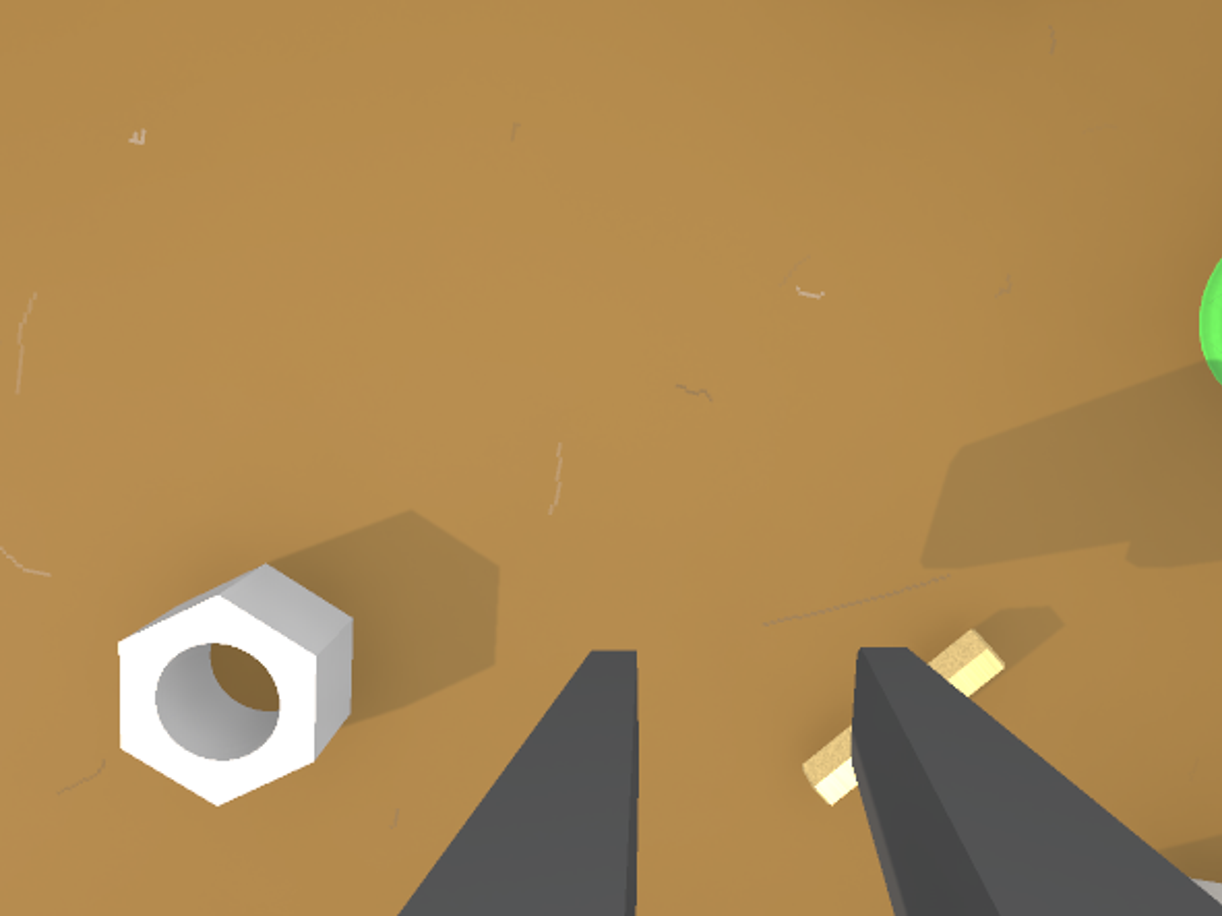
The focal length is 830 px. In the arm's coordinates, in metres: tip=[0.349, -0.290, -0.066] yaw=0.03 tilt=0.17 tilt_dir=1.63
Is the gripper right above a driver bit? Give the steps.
Driver bit: pixel (954, 662)
Going straight down, the gripper lands at: (727, 615)
Gap right in the image ≈ 0.031 m
Gap up in the image ≈ -0.005 m
Image right, in the arm's axes = (cos(yaw), sin(yaw)) = (cos(0.03), sin(0.03)) = (1.000, 0.030)
Image up, in the arm's axes = (-sin(yaw), cos(yaw)) = (-0.030, 1.000)
Move = gap right · image right + gap up · image up = 0.031 · (1.000, 0.030) + (-0.005) · (-0.030, 1.000) = (0.031, -0.004) m
Target = tip + move = (0.349, -0.290) + (0.031, -0.004) = (0.380, -0.294) m
Length of the move = √(0.031² + (-0.004)²) = 0.031 m
Lined up (within 0.02 m)? 0.031 ≥ 0.02, so no
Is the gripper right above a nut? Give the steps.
Nut: pixel (203, 716)
Going straight down, the gripper lands at: (727, 615)
Gap right in the image ≈ -0.074 m
Gap up in the image ≈ -0.011 m
Image right, in the arm's axes = (cos(yaw), sin(yaw)) = (cos(0.03), sin(0.03)) = (1.000, 0.030)
Image up, in the arm's axes = (-sin(yaw), cos(yaw)) = (-0.030, 1.000)
Move = gap right · image right + gap up · image up = -0.074 · (1.000, 0.030) + (-0.011) · (-0.030, 1.000) = (-0.074, -0.013) m
Target = tip + move = (0.349, -0.290) + (-0.074, -0.013) = (0.275, -0.303) m
Length of the move = √((-0.074)² + (-0.013)²) = 0.075 m
Lined up (within 0.02 m)? 0.075 ≥ 0.02, so no
